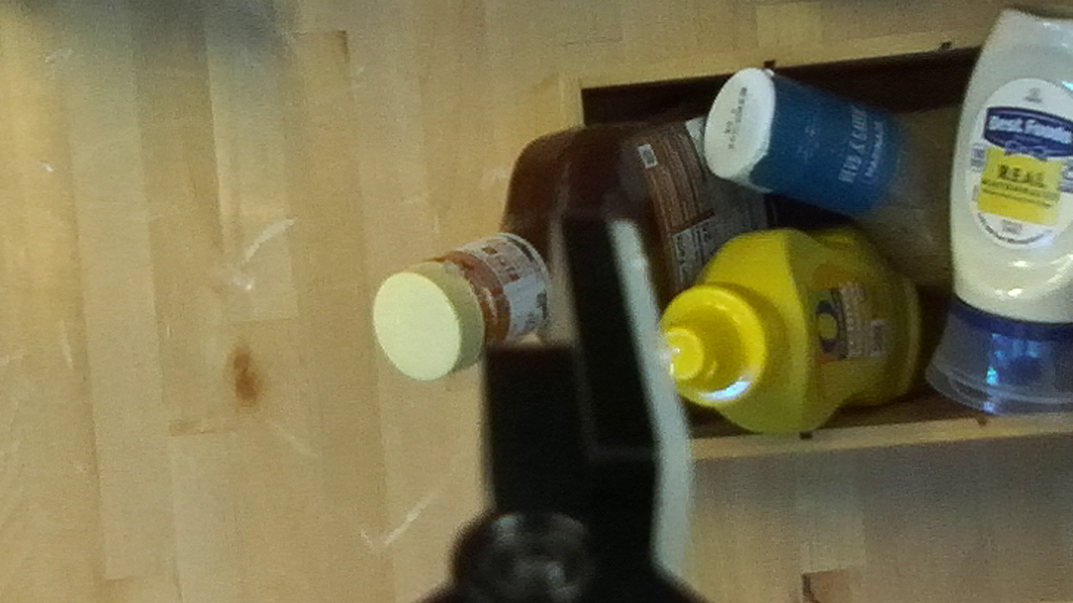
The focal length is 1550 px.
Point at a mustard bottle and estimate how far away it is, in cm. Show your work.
Location: (790, 333)
Opposite edges: (768, 230), (814, 428)
Apparent span = sqrt((814 - 768)**2 + (428 - 230)**2) = 203 px
Physical span ~ 7.1 cm
Depth = focal length * physical span / apparent span = 1550 * 7.1 / 203 = 54.2 cm
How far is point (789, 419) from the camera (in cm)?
53.4
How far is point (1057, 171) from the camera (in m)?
0.510
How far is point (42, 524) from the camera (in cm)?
61.0
